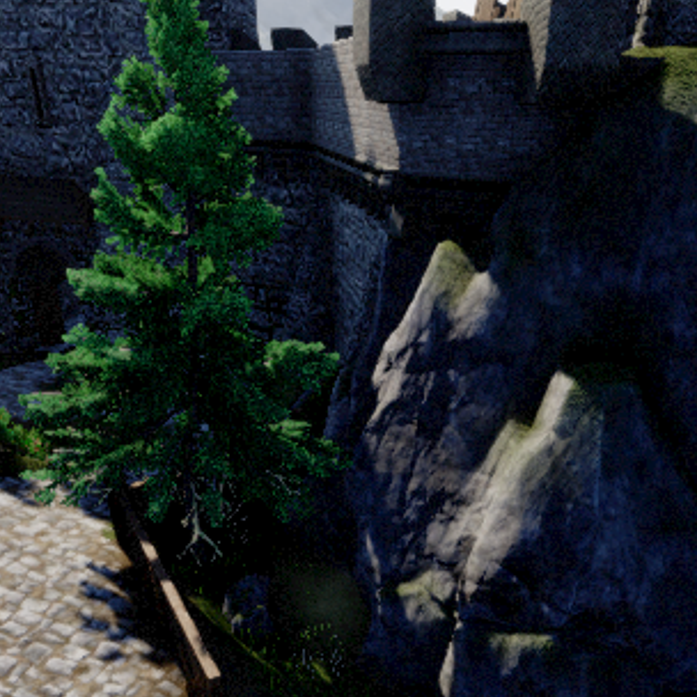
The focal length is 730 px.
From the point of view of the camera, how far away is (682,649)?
35.1 feet

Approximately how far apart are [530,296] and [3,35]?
73.4 feet

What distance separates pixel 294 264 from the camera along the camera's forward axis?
28.0 m

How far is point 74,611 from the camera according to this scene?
12.3 metres

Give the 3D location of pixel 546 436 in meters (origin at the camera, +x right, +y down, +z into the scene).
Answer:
(3.23, 1.47, 11.68)

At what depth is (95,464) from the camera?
42.8 feet

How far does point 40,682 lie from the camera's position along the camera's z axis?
10723 mm

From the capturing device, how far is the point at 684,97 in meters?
13.3

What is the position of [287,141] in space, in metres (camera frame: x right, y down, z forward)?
(-1.90, -6.47, 26.15)

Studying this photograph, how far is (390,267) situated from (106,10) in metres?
15.2

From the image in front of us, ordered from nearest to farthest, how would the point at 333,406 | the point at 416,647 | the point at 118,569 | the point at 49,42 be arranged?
the point at 416,647 < the point at 118,569 < the point at 333,406 < the point at 49,42

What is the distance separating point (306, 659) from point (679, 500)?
293 inches

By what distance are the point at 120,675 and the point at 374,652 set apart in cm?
467

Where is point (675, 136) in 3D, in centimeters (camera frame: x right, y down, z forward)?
(547, -339, 1287)

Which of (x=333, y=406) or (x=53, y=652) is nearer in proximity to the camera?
(x=53, y=652)

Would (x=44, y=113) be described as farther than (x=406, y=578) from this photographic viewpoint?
Yes

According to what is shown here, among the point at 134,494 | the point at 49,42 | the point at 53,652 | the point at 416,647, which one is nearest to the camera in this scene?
the point at 53,652

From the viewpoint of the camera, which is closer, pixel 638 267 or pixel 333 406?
pixel 638 267

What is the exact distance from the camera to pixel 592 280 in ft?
41.8

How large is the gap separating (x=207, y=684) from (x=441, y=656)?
487 cm

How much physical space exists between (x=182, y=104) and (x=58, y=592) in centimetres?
841

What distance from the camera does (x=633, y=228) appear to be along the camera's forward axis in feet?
42.1

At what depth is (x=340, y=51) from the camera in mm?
20218
